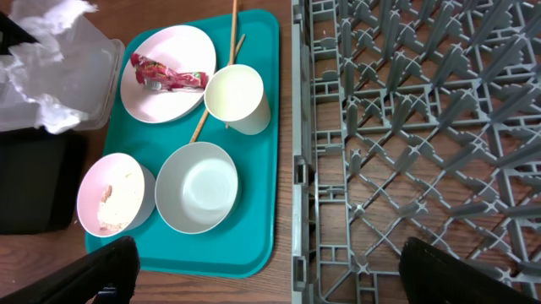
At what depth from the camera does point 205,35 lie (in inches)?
18.36

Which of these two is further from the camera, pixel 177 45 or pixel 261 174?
pixel 177 45

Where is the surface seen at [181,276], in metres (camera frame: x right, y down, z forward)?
(-0.121, 0.176, 0.382)

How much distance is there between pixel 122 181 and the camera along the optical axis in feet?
1.431

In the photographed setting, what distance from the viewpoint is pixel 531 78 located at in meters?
0.309

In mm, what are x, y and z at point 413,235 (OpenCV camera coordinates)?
(167, 97, 312)

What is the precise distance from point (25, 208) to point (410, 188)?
634 mm

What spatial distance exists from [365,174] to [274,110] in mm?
156

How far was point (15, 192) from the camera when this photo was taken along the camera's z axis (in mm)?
510

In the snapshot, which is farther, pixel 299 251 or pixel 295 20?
pixel 295 20

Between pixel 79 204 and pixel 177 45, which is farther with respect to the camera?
pixel 177 45

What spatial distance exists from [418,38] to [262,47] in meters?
0.229

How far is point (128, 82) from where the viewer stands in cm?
48.8

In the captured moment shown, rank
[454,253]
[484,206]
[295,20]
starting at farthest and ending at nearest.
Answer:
[295,20] > [454,253] > [484,206]

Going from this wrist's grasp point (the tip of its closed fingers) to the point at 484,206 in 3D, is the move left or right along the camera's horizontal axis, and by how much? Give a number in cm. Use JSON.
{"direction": "right", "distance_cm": 18.2}

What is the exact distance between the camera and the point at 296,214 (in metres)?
0.258

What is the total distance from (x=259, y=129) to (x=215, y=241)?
0.167 metres

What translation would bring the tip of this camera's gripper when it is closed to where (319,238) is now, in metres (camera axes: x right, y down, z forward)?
(0.062, 0.070, 0.233)

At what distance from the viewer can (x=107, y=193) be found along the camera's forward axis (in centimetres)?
43.1

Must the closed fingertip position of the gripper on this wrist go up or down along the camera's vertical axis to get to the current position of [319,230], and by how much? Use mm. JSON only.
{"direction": "down", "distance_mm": 63}

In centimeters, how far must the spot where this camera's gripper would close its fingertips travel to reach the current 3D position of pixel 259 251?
28.0

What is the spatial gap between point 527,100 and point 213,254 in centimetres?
38.8

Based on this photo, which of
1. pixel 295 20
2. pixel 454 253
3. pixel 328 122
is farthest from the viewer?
pixel 328 122

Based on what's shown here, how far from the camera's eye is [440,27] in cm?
31.4

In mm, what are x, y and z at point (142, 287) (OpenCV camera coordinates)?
(-182, 199, 395)

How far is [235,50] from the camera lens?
449 millimetres

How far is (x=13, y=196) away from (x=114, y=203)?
25.2 centimetres
